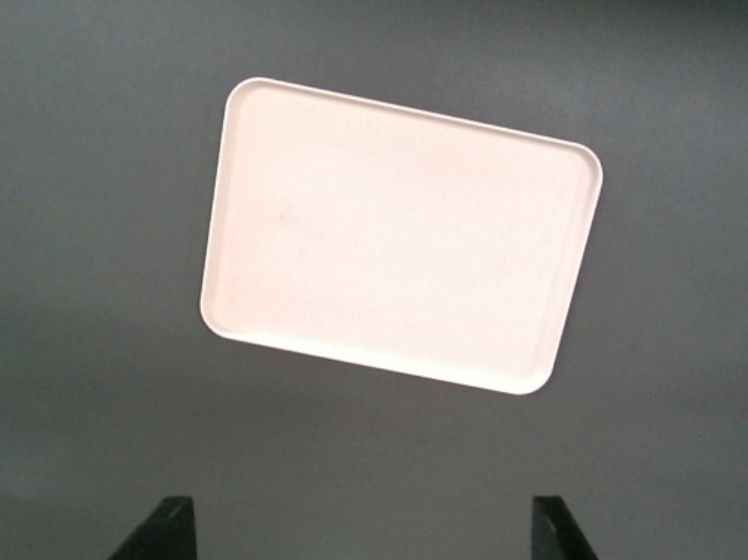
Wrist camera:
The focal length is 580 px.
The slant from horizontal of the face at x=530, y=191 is 1 deg.
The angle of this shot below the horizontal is 81 deg.
